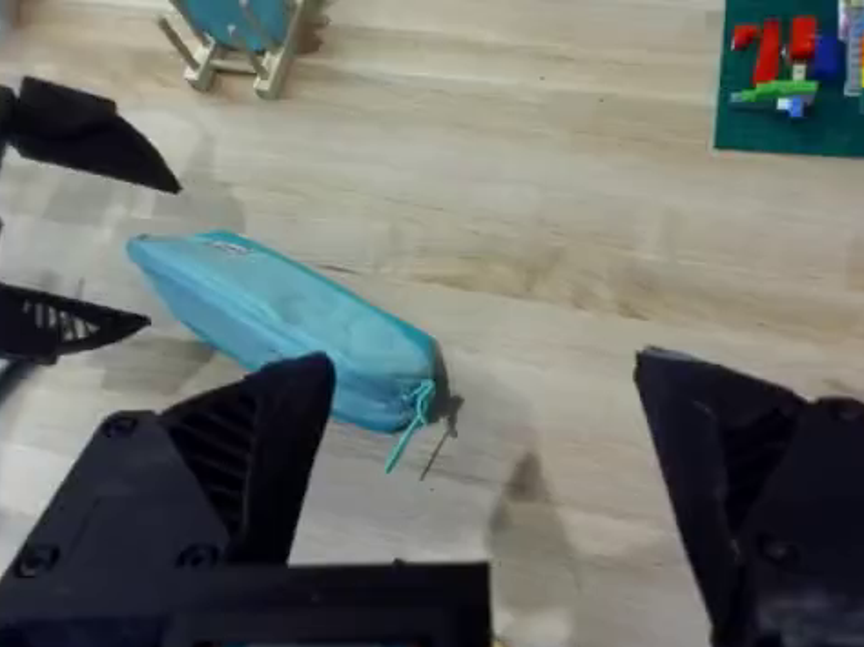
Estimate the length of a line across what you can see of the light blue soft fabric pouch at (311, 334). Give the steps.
Actual size ≈ 21.2 cm
Edge pixels: (175, 237), (426, 416)
Size in the image = √((426 − 175)² + (416 − 237)²) = 308 px
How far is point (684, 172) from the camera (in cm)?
49.8
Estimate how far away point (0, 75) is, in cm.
63.8
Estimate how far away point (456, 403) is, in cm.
46.7
